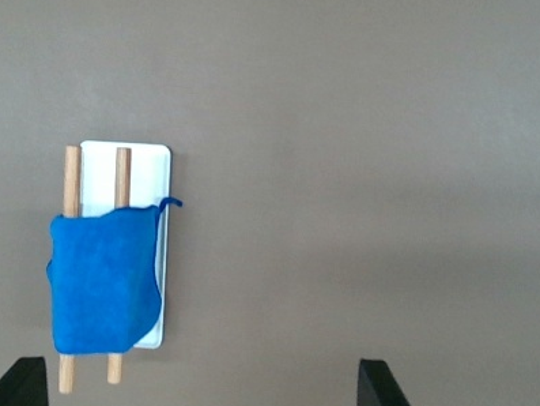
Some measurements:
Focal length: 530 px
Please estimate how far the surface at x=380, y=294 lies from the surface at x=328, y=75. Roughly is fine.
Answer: approx. 26 cm
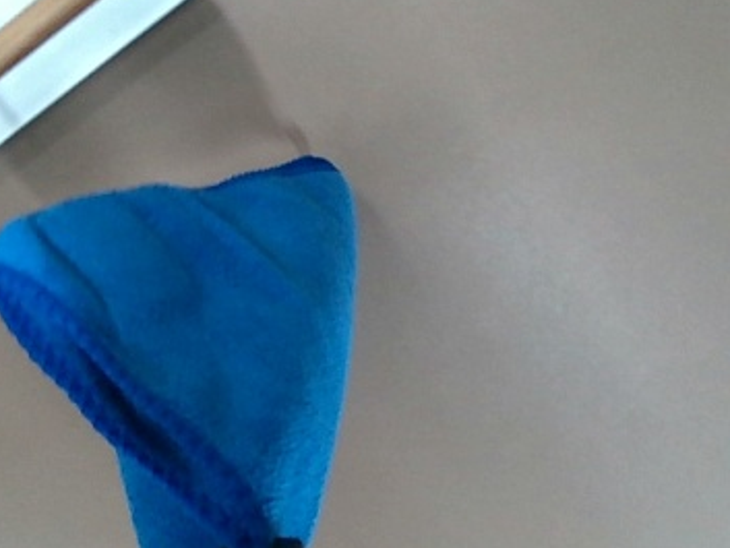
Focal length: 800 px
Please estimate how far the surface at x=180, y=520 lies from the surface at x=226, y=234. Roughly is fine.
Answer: approx. 7 cm
